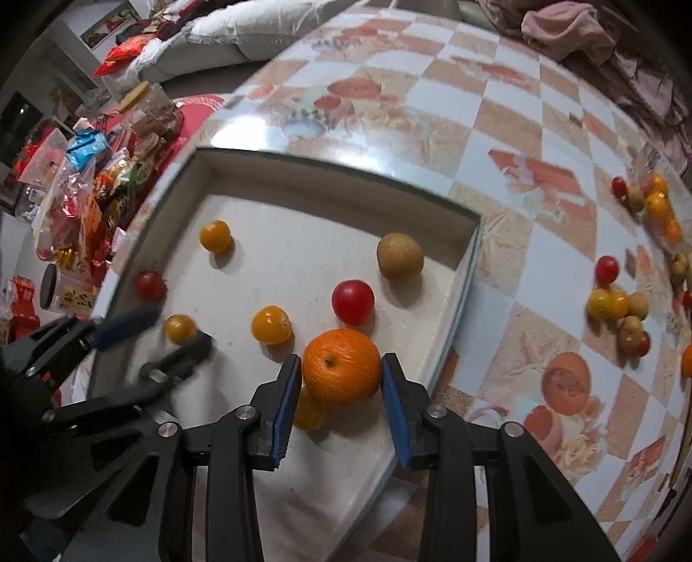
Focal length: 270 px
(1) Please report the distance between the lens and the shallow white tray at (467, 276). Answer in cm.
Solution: 11.7
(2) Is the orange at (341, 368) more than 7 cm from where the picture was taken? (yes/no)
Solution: Yes
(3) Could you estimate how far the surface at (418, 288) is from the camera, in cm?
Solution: 14.8
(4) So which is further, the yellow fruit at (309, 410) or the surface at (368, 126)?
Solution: surface at (368, 126)
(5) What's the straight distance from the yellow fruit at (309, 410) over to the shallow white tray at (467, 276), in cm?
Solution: 10.1
